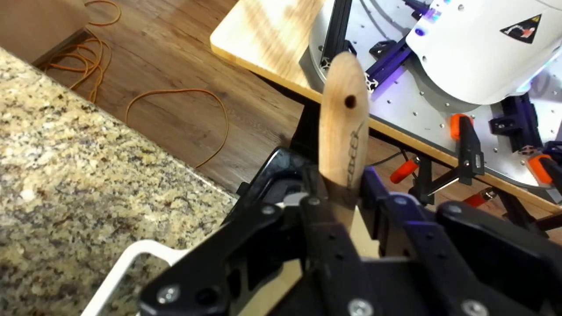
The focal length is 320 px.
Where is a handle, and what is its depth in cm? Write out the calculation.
Position in the image: (344, 108)
Endpoints: (318, 140), (367, 141)
Span in the image = sqrt((367 - 318)^2 + (141 - 140)^2) = 49 px
Actual span: about 2.2 cm
Distance from the camera = focal length * actual span / span in the image = 320 * 2.2 / 49 = 14.4 cm
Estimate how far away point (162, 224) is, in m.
0.376
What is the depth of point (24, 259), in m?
0.340
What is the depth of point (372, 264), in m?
0.094
